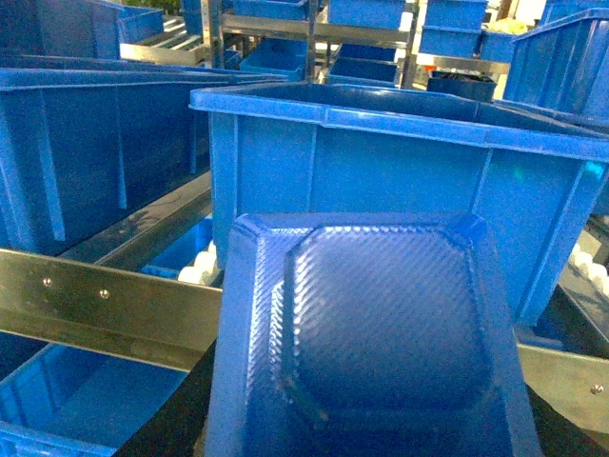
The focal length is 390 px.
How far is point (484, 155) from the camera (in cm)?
28.5
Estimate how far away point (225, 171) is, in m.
0.331
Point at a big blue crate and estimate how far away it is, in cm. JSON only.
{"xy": [299, 148], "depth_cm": 30.9}
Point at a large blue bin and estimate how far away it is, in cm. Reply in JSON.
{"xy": [559, 70], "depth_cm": 73.1}
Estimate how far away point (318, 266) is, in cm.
7.4
